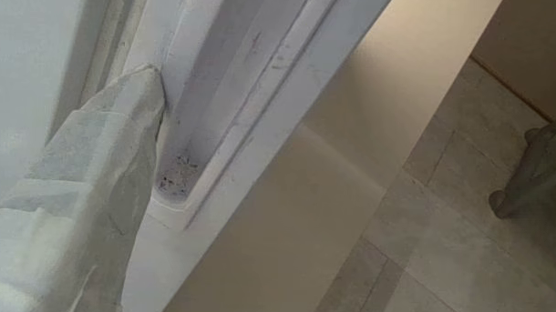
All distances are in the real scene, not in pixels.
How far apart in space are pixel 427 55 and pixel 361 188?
8.62 inches

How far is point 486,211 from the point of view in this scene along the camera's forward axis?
1713mm

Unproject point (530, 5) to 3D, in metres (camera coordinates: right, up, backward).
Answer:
(0.781, 0.464, -1.757)

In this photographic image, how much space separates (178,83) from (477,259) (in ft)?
5.255

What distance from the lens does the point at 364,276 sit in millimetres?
1411

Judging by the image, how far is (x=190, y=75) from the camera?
0.135m

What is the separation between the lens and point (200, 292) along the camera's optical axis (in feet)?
1.191

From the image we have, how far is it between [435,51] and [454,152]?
1.203m

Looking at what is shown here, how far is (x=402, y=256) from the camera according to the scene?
1.494 meters

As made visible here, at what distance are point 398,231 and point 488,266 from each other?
0.989 feet

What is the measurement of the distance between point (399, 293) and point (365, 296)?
0.102 metres

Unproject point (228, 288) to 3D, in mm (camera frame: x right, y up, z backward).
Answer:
(-29, -79, -370)

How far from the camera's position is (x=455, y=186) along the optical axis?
1.701 m

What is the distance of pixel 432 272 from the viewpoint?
1.512 metres

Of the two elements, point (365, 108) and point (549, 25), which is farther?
point (549, 25)

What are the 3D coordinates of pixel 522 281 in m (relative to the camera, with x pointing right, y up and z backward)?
(0.688, -0.354, -1.647)

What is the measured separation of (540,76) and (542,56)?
7.0cm

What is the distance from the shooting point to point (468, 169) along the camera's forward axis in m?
1.762

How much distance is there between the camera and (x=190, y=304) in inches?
14.10
